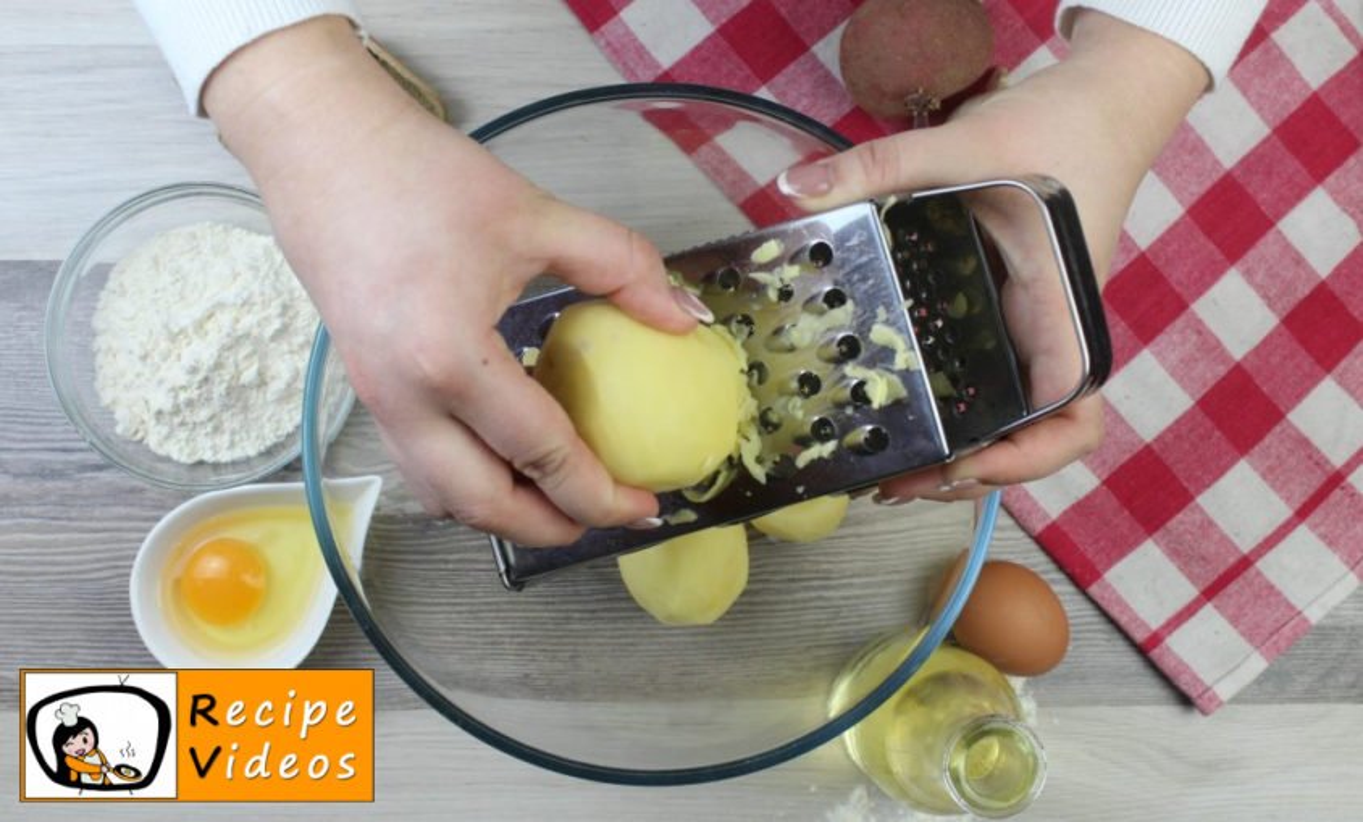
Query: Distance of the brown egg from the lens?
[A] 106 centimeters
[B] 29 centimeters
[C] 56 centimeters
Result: [C] 56 centimeters
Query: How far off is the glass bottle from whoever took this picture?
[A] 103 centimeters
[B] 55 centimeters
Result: [B] 55 centimeters
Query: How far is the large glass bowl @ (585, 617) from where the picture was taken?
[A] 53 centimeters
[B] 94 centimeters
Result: [A] 53 centimeters
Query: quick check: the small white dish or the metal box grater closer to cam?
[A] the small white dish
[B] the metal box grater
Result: [B] the metal box grater
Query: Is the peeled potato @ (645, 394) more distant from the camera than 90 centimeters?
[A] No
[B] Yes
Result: [A] No
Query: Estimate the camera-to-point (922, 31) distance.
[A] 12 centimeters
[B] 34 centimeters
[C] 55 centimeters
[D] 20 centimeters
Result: [C] 55 centimeters
